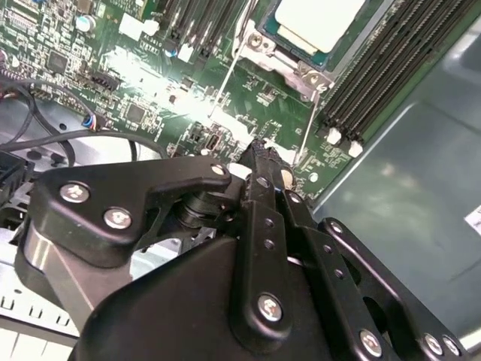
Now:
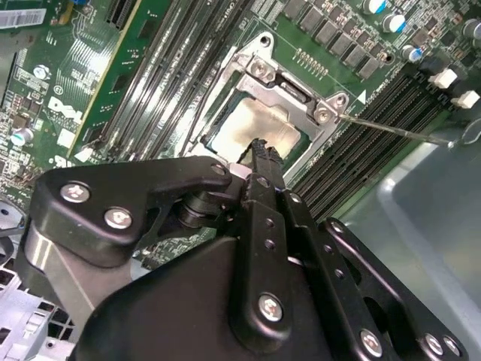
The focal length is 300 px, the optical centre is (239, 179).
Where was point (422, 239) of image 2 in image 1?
out of view
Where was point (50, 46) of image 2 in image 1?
out of view
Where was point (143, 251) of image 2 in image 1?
hidden
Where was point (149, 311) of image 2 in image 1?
on the gripper
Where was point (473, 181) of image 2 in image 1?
out of view
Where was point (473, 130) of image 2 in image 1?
out of view
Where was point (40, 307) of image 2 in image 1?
hidden
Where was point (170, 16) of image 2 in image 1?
out of view
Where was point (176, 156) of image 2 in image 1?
[236, 36]
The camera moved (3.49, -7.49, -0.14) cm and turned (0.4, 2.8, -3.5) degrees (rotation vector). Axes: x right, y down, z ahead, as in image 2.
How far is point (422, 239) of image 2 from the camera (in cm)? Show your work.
In image 1: out of view, so can't triangulate
Depth by eye ≈ 16.1 cm
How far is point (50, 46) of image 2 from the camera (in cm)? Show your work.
In image 1: out of view, so can't triangulate
Depth by eye ≈ 15.7 cm
